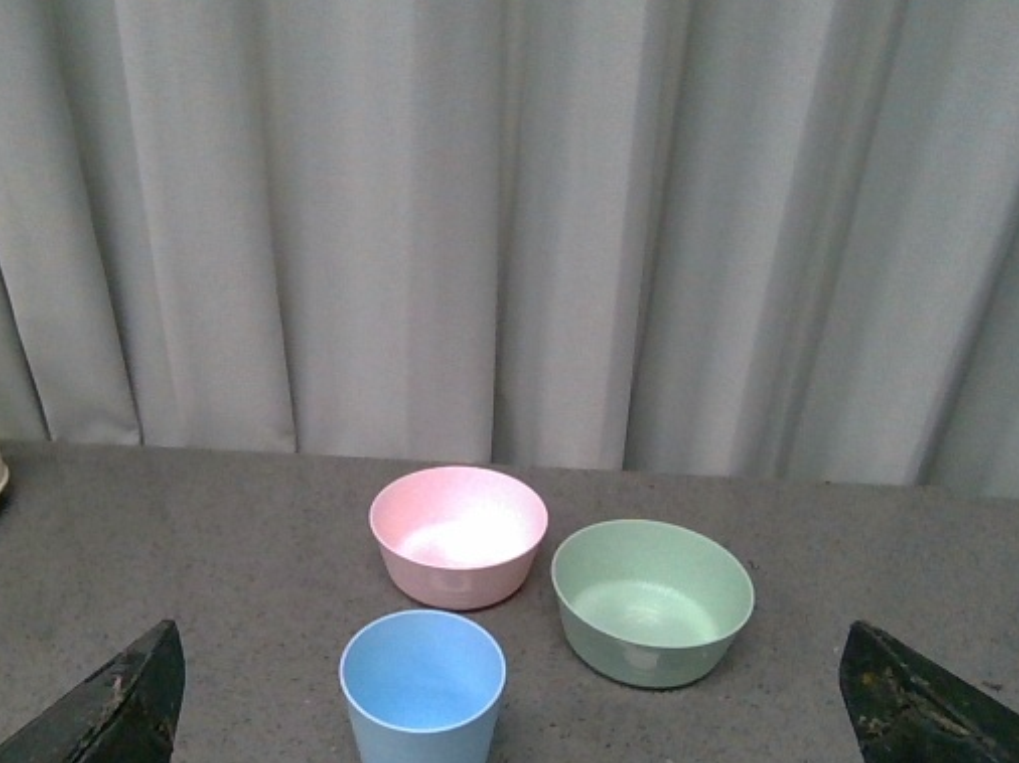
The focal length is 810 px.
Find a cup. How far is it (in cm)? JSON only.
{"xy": [421, 673], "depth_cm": 41.4}
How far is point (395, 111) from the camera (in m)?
0.545
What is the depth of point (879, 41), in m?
0.532
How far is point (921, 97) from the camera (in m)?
0.545
